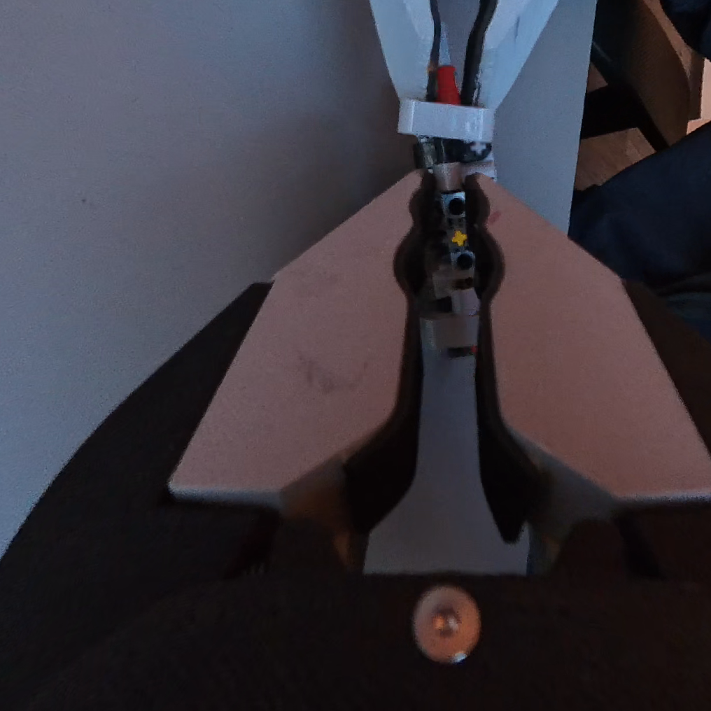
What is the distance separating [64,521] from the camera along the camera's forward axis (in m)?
0.073

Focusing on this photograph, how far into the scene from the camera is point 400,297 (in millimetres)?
93

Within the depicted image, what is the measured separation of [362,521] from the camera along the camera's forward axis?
81 millimetres

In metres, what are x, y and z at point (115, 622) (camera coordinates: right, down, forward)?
(-0.021, 0.023, 0.065)

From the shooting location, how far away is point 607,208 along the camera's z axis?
0.358 metres

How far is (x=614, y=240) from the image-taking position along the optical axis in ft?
1.136

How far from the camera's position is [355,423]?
0.251 ft

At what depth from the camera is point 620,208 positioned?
0.350 metres

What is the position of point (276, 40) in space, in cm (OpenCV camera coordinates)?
(-2.3, -9.2, 15.4)

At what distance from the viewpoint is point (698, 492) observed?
2.50 inches

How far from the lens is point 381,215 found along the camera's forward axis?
0.360 ft

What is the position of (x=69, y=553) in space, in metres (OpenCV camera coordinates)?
(-0.028, 0.019, 0.071)
